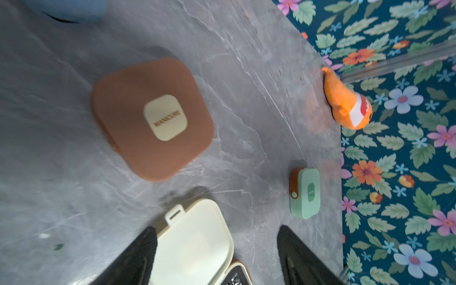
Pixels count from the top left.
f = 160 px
> Give the along-axis distance from the fingertip plane to the lid @ (151, 113).
9.0 cm
> By how much, and which way, is the mint green case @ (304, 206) off to the side of the gripper?
19.2 cm to the right
> Is the gripper to the left of the lid @ (151, 113) in the image? Write 1 for yes and 0 for no.
0
> Work out how far the mint green case is from the camera's viewpoint.
36.1 cm
